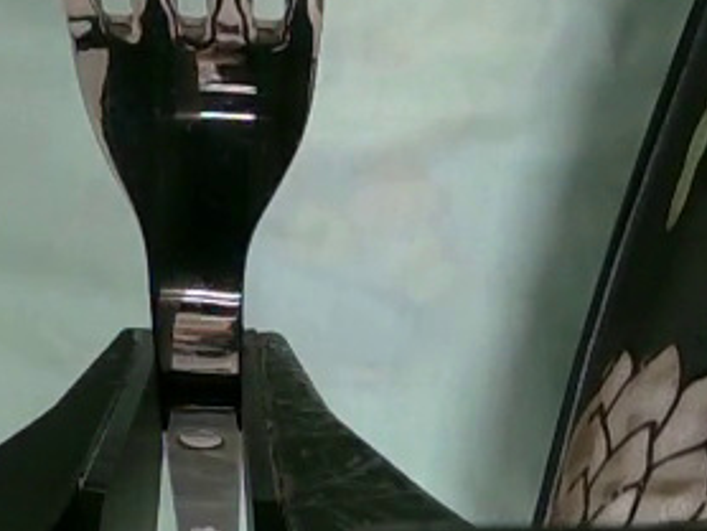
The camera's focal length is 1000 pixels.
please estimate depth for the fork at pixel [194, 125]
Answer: 11.5 cm
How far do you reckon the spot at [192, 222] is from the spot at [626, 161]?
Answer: 10.6 cm
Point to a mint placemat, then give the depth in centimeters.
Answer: [487, 24], 18.8 cm
